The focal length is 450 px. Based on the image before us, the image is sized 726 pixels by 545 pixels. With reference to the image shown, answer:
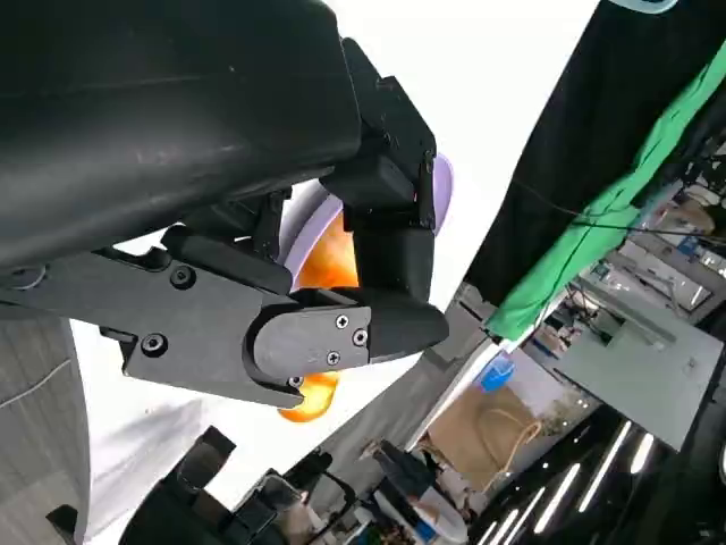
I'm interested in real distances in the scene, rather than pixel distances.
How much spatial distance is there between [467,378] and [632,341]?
519mm

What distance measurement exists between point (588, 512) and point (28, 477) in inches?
152.73

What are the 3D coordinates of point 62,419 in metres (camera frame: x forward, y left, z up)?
(1.117, 0.774, -0.369)

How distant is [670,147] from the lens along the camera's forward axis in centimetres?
79.2

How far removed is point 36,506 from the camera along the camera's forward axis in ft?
4.122

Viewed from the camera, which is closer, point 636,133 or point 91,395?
point 91,395

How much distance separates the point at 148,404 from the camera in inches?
12.34

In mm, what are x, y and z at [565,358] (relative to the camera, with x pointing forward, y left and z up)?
(1259, -556, -238)

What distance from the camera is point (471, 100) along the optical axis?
1.261 ft

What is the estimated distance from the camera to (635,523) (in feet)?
10.276

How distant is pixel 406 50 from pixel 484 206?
0.347 m

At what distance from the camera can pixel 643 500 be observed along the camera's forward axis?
3199 mm

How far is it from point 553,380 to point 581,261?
4933mm

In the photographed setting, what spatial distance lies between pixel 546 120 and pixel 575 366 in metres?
0.770

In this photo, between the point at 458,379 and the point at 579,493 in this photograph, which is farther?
the point at 579,493

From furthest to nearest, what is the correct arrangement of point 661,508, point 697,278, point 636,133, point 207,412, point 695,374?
point 697,278 → point 661,508 → point 695,374 → point 636,133 → point 207,412

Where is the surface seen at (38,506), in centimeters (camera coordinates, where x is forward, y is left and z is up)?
(126.1, 94.4, -66.6)

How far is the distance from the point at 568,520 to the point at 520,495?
65.2 centimetres

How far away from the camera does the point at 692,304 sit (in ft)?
16.713

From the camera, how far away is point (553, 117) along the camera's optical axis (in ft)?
2.395

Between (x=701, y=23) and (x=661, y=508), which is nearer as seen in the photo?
(x=701, y=23)

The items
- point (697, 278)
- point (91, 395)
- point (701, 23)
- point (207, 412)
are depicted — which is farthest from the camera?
point (697, 278)

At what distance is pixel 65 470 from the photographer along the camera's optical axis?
1251 millimetres
